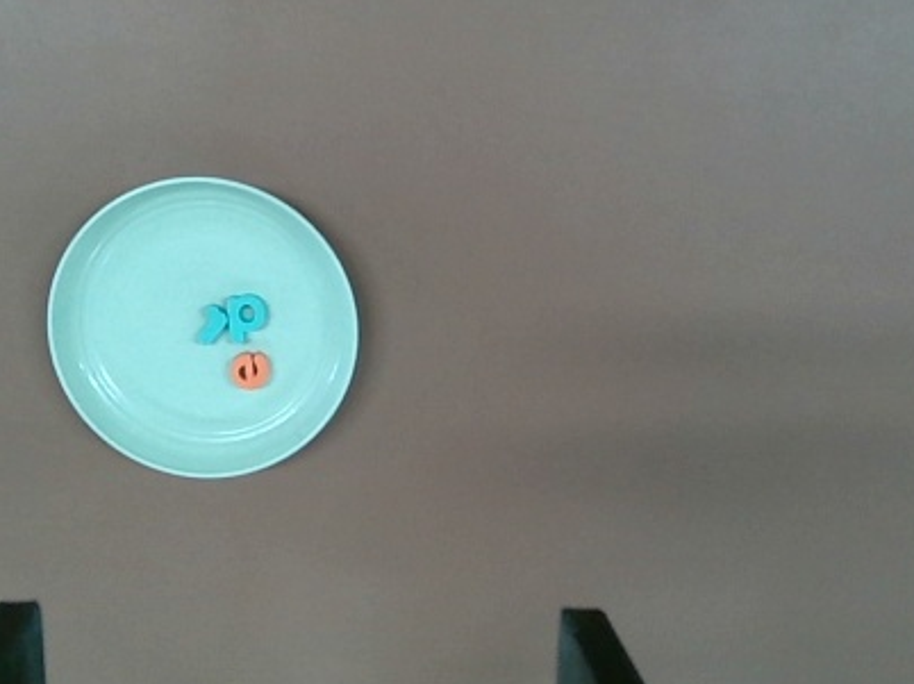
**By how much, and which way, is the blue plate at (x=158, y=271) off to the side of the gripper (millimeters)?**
Left: 122mm.

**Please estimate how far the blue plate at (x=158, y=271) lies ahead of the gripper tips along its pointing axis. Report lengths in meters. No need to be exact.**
0.42m.

